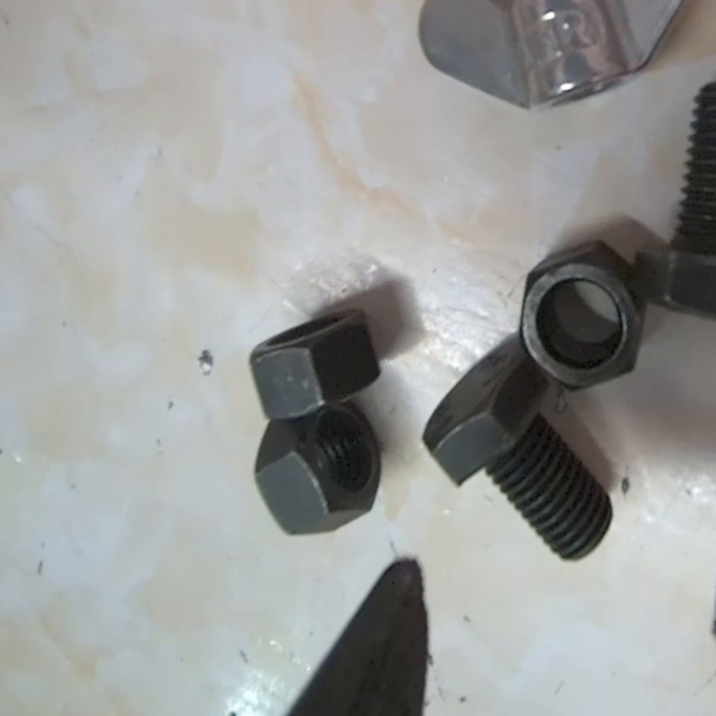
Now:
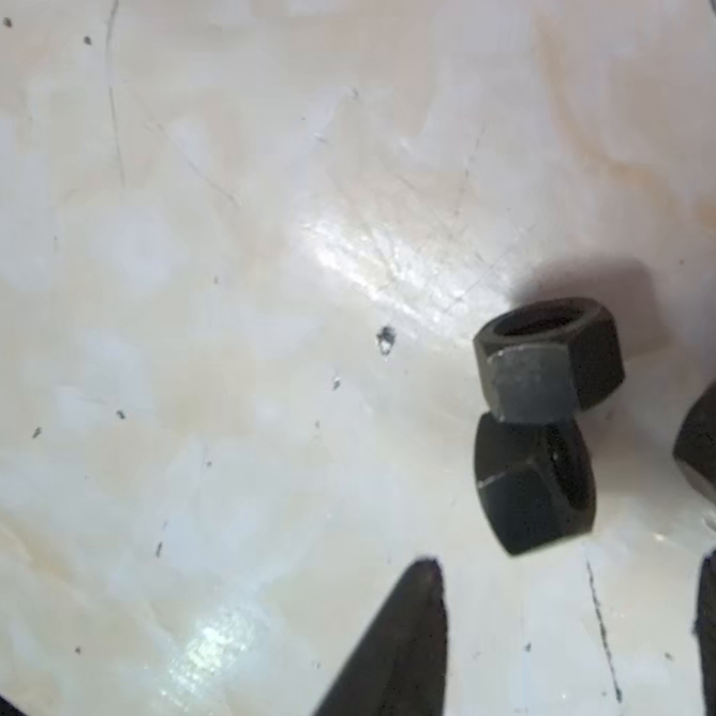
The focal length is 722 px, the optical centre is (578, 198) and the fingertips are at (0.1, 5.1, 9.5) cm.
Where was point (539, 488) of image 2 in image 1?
[302, 475]
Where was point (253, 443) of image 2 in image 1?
[107, 464]
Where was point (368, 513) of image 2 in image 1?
[207, 516]
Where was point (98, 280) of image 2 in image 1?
out of view
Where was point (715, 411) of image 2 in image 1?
[455, 394]
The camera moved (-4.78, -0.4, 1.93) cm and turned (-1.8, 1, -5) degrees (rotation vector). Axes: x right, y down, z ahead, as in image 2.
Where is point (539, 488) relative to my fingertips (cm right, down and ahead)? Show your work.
In image 1: (302, 475)
Lens distortion: small
Corrected for the turn = (302, 475) rotated by (1.8, -1, 5) degrees = (268, 426)
Parallax in x = 268 − 539 = -271 px
Pixels from centre = 268 − 578 = -310 px
Depth = (focal length × move right − pixels from centre × move ahead) / parallax = (722 × (-4.78) − (-310) × 1.93) / (-271) = (-3451.16 − (-598.3)) / (-271) = -2852.86 / (-271) = 10.5 cm
Right of the camera ≈ -0.6 cm
Down from the camera ≈ 3.9 cm
From the fingertips = (right, down, depth) − fingertips = (-0.6, 3.9, 10.5) − (0.1, 5.1, 9.5) = (-0.7, -1.2, 1.0) cm
Would the fingertips close on that exact spot? maybe
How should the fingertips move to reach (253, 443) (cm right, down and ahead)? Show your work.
In image 1: (107, 464)
Lens distortion: small
Corrected for the turn = (107, 464) rotated by (1.8, -1, 5) degrees = (73, 399)
Parallax in x = 73 − 253 = -180 px
Pixels from centre = 73 − 578 = -505 px
Depth = (focal length × move right − pixels from centre × move ahead) / parallax = (722 × (-4.78) − (-505) × 1.93) / (-180) = (-3451.16 − (-974.65)) / (-180) = -2476.51 / (-180) = 13.8 cm
Right of the camera ≈ -6.2 cm
Down from the camera ≈ 4.4 cm
From the fingertips = (right, down, depth) − fingertips = (-6.2, 4.4, 13.8) − (0.1, 5.1, 9.5) = (-6.3, -0.7, 4.3) cm
Would the fingertips close on that exact spot? no
